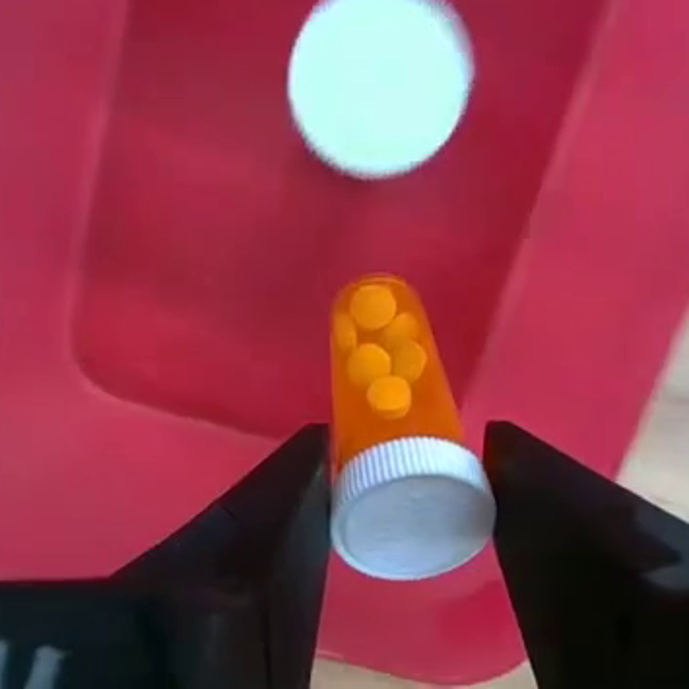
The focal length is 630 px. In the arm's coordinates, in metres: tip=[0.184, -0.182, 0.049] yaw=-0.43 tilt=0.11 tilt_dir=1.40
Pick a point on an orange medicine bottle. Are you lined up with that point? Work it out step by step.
Orange medicine bottle: pixel (414, 503)
Where the gripper would land: (417, 446)
Offset right in the picture: about -0.002 m
Offset up in the picture: about -0.001 m
Picture right, in the arm's axes = (cos(yaw), sin(yaw)) = (cos(-0.43), sin(-0.43)) = (0.909, -0.417)
Picture up, in the arm's axes = (-sin(yaw), cos(yaw)) = (0.417, 0.909)
Move = offset right * picture right + offset up * picture up = -0.002 * (0.909, -0.417) + (-0.001) * (0.417, 0.909) = (-0.002, 0.000) m
Target = tip + move = (0.184, -0.182) + (-0.002, 0.000) = (0.182, -0.182) m
Length of the move = sqrt((-0.002)^2 + 0.000^2) = 0.002 m
Lined up (within 0.02 m)? 0.002 < 0.02, so yes
